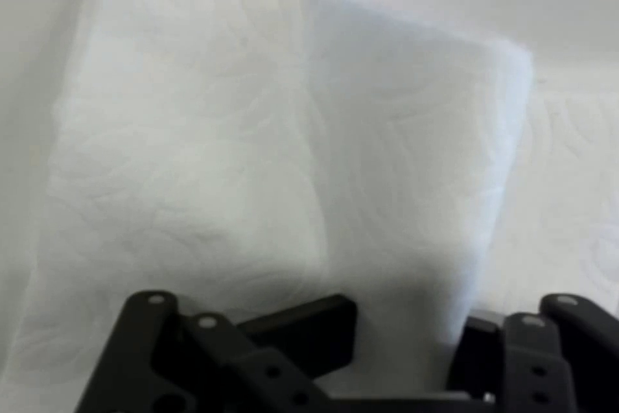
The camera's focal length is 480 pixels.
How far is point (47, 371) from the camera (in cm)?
15.8
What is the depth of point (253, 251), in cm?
15.2
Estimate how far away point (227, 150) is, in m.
0.15
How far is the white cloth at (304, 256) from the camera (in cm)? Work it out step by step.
Actual span ≈ 12.8 cm
Endpoints: (48, 198), (472, 295)
Span in the image = √((472 − 48)² + (295 − 198)²) = 435 px
Distance = focal length × actual span / span in the image = 480 × 12.8 / 435 = 14.1 cm
